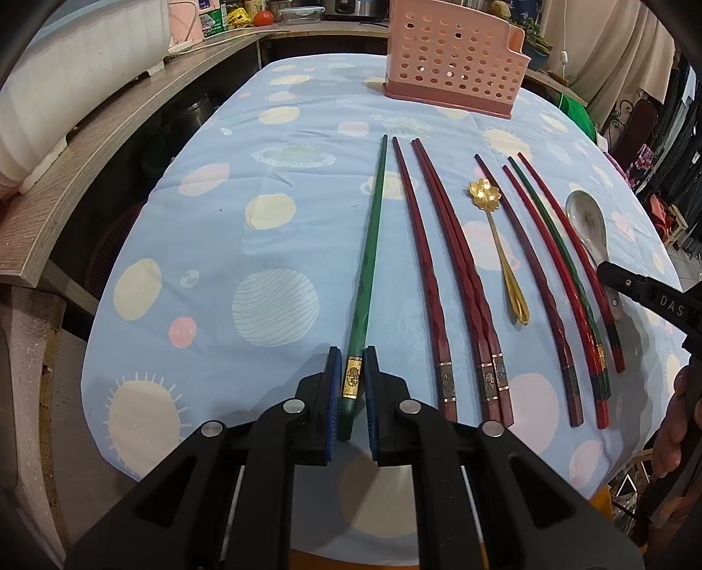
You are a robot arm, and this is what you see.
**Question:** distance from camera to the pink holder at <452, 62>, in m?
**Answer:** 0.223 metres

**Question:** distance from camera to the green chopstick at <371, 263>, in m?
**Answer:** 0.154 metres

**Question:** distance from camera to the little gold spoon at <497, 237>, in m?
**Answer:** 0.169 metres

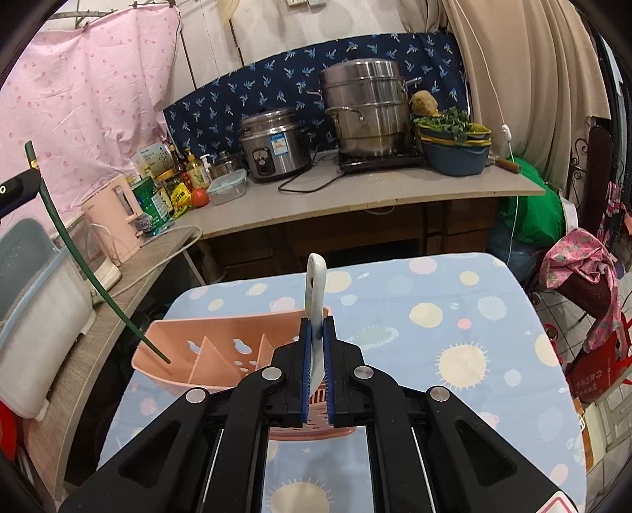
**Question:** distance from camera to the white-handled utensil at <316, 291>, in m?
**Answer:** 0.105 metres

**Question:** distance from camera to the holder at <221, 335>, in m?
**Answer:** 0.207 metres

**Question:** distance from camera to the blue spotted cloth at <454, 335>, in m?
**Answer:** 0.271 metres

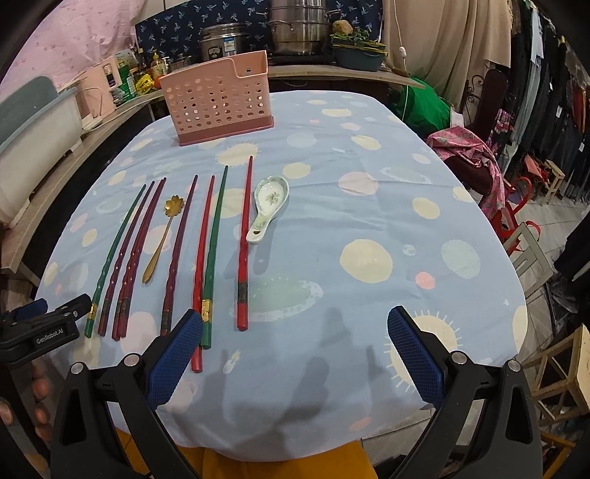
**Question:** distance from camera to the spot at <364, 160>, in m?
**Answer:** 0.289 metres

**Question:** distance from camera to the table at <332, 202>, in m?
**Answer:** 0.240 metres

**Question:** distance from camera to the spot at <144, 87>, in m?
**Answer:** 0.729 metres

